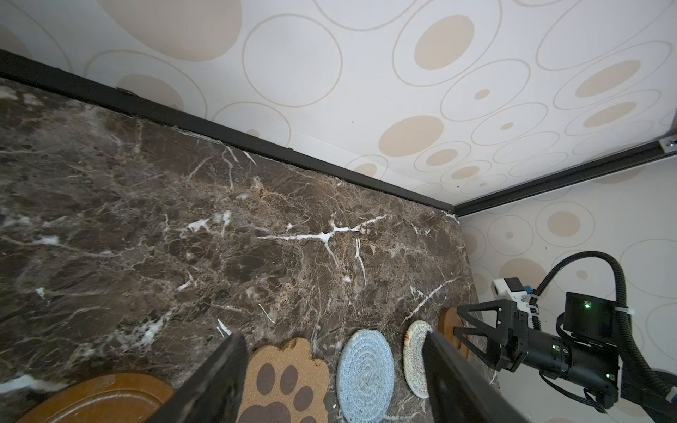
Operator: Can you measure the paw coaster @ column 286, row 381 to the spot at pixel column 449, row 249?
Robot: about 19.1 inches
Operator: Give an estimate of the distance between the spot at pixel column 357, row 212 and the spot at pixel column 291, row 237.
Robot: about 5.5 inches
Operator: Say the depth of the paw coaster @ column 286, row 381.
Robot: about 9.6 inches
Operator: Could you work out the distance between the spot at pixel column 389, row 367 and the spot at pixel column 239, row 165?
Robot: about 13.0 inches
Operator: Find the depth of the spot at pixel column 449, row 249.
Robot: about 23.2 inches
